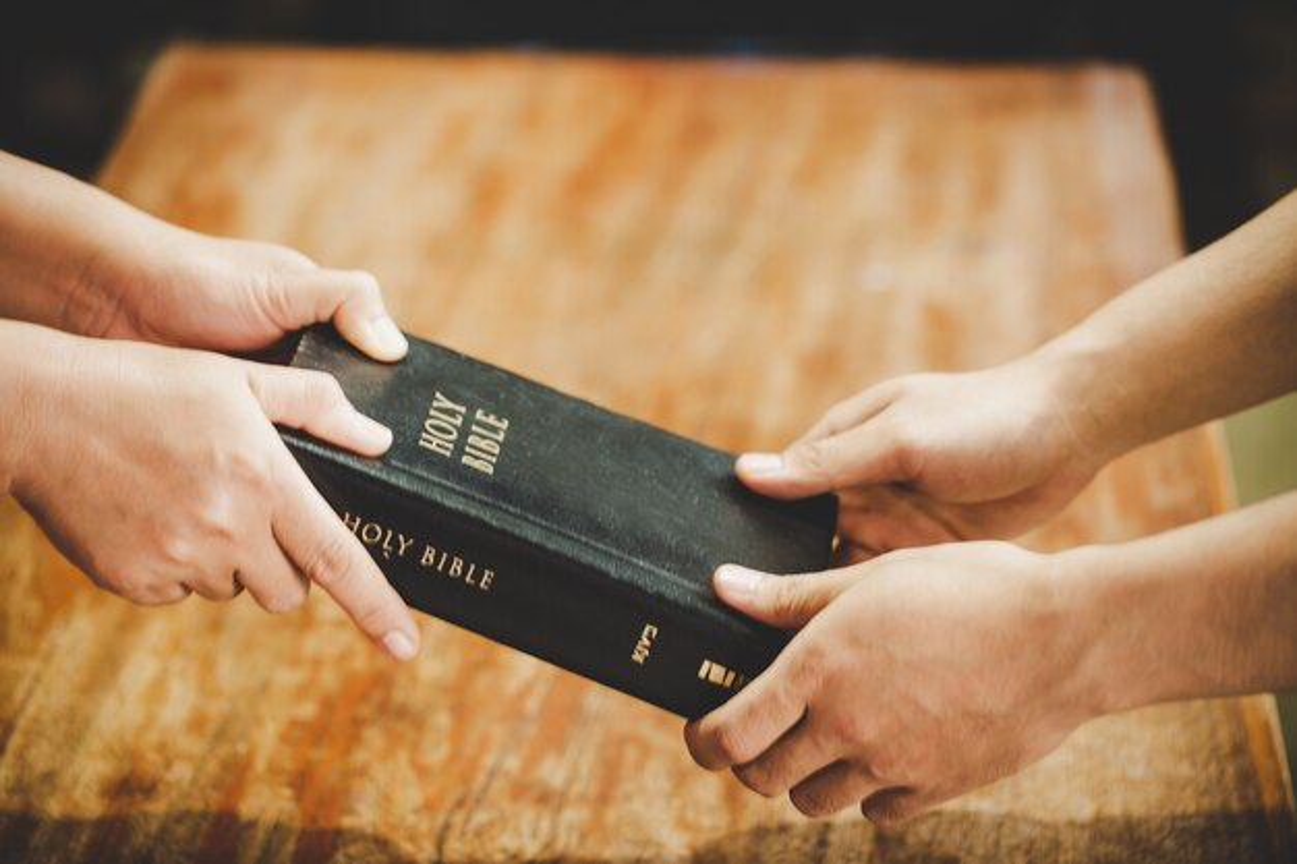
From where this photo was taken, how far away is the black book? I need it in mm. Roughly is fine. Estimated at 558 mm.
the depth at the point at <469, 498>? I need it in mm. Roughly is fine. I'd estimate 552 mm.
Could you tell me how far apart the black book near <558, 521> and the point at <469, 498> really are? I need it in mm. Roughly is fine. About 31 mm.
